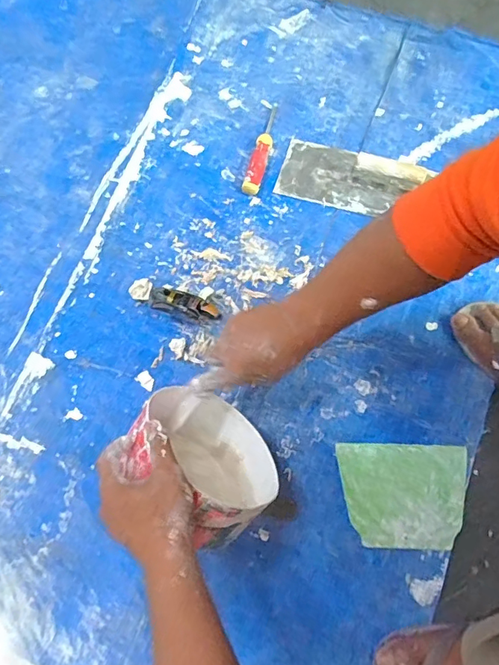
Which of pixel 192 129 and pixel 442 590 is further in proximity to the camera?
pixel 192 129

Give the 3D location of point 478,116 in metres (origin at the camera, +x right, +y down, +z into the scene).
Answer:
(0.383, -0.362, 0.758)

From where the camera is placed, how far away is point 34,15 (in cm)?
84.6

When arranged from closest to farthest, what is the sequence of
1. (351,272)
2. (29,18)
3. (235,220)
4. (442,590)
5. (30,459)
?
(351,272) → (442,590) → (30,459) → (235,220) → (29,18)

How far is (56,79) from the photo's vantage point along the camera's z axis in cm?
82.1

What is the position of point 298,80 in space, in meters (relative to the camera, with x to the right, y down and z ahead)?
(0.086, -0.447, 0.801)

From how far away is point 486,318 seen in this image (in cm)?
66.0

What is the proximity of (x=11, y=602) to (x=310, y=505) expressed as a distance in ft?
1.309

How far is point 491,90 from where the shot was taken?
76.9cm

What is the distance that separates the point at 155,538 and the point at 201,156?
0.583 metres

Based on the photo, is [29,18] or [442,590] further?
[29,18]

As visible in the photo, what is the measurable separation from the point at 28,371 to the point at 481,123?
0.821m

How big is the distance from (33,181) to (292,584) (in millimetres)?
721

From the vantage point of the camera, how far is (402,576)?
60.6cm

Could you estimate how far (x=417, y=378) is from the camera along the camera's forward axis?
660mm

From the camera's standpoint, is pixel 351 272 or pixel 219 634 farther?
pixel 351 272

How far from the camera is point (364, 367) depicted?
0.670 metres

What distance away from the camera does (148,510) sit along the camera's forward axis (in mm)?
437

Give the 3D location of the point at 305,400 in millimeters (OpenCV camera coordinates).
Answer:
(79, 94, 665)

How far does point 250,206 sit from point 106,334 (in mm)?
300

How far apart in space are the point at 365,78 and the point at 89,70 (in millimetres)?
496

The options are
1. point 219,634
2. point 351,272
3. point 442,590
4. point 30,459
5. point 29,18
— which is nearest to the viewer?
point 219,634

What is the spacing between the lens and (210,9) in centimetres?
83.5
